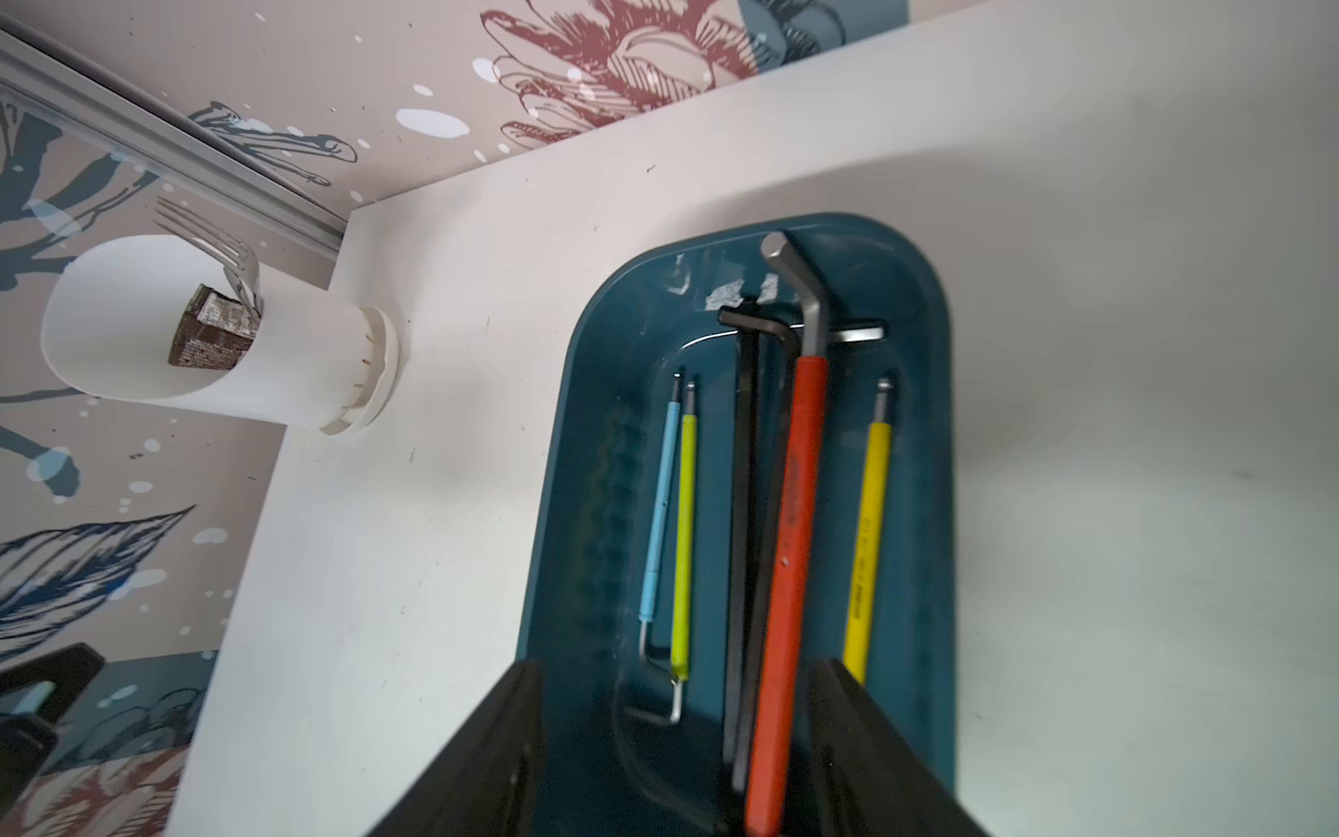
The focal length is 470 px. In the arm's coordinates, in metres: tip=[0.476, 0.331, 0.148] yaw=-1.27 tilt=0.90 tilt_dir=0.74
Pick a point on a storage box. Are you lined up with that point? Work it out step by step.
Storage box: pixel (565, 448)
Going straight down, the gripper lands at: (801, 636)
Offset right in the image ≈ -0.095 m
Offset up in the image ≈ 0.073 m
Image right, in the arm's axes = (cos(yaw), sin(yaw)) = (cos(-1.27), sin(-1.27)) = (0.296, -0.955)
Image up, in the arm's axes = (-sin(yaw), cos(yaw)) = (0.955, 0.296)
Move = offset right * image right + offset up * image up = -0.095 * (0.296, -0.955) + 0.073 * (0.955, 0.296) = (0.042, 0.112) m
New position = tip + move = (0.476, 0.331) + (0.042, 0.112) = (0.518, 0.443) m
Length of the move = sqrt(0.042^2 + 0.112^2) = 0.120 m
Lined up (within 0.02 m)? 0.120 >= 0.02, so no
